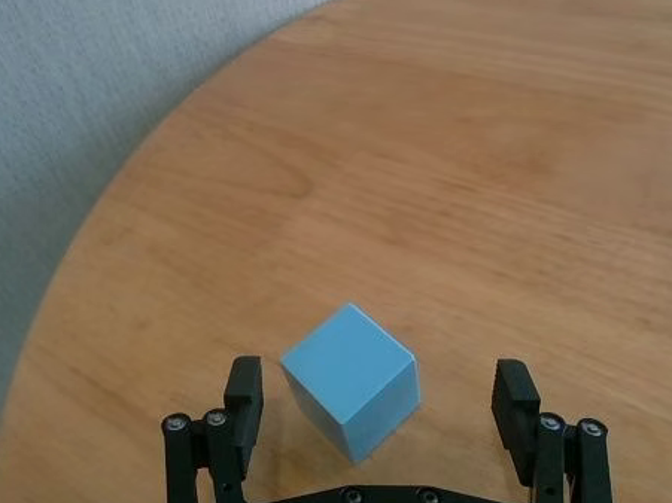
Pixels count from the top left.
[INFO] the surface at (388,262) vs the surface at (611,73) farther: the surface at (611,73)
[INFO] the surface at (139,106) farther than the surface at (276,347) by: 15.0 cm
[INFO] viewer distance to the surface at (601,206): 23.7 cm
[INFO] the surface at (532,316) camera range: 21.0 cm
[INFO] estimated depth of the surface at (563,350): 19.9 cm
